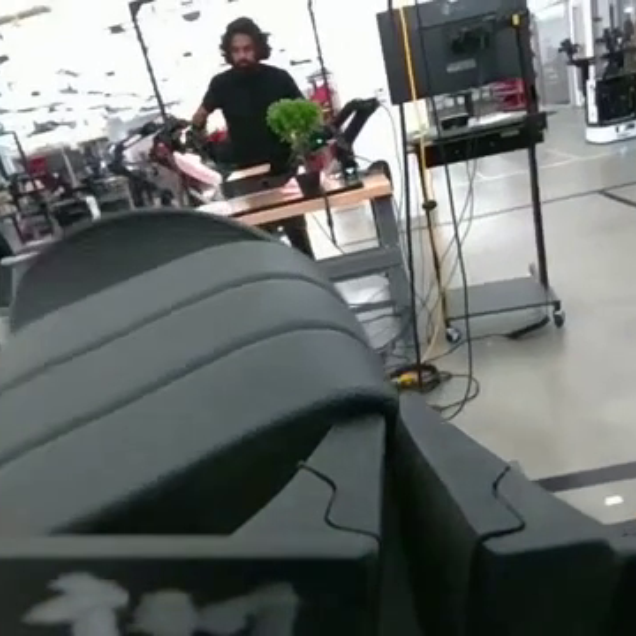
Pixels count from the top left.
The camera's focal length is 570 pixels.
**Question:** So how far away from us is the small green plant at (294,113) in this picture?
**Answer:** ~240.3 cm

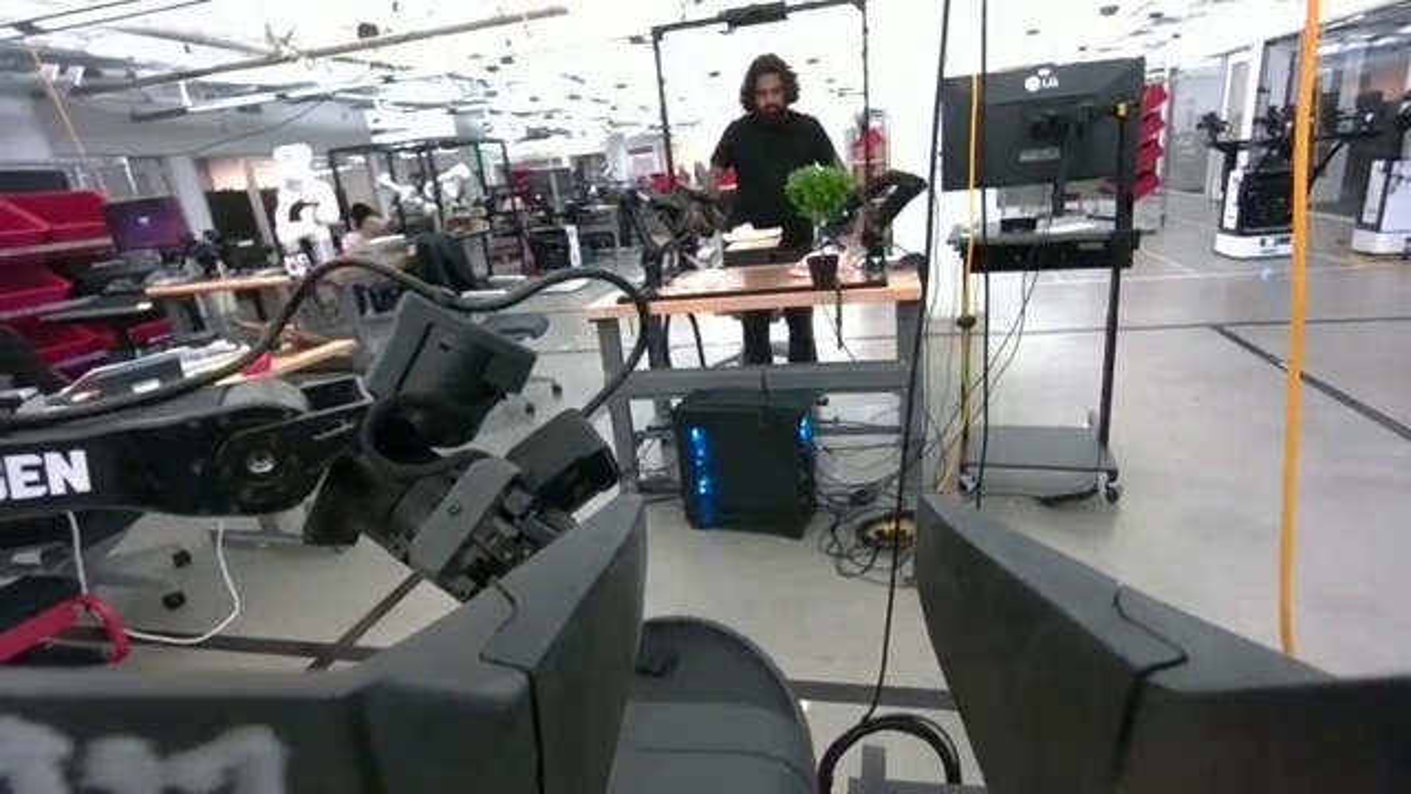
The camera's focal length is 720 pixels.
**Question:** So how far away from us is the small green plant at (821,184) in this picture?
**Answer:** ~247.4 cm

